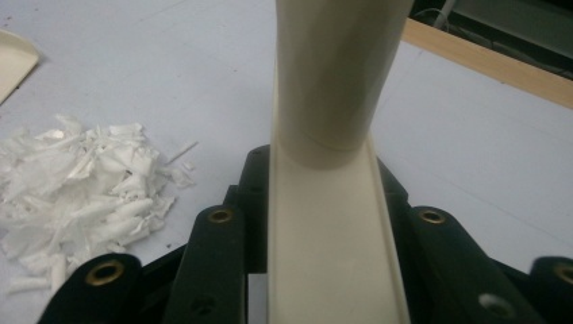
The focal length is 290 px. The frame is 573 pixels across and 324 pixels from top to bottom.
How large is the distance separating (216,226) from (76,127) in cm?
18.2

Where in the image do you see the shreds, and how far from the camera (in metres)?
(81,196), 0.141 metres

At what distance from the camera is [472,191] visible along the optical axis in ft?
0.66

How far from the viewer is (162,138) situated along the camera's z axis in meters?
0.20

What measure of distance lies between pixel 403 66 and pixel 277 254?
0.26 metres

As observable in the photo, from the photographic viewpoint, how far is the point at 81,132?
196 mm

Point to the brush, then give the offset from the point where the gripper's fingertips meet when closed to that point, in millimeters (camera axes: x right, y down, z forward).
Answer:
(331, 203), offset (3, 4, -35)

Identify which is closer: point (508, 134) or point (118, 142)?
point (118, 142)

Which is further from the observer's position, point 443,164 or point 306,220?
point 443,164

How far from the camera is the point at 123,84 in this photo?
229mm

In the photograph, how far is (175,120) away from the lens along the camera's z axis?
211 mm

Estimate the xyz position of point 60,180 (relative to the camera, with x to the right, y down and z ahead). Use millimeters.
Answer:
(-105, 9, 135)

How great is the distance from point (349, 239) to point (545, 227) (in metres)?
0.19

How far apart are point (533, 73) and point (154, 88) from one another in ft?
1.29

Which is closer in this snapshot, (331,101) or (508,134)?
(331,101)

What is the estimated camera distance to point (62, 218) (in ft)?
0.45

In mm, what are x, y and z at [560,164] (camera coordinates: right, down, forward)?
(209, 2, 223)

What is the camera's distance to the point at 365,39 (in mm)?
61

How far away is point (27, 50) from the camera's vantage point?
24.0 centimetres
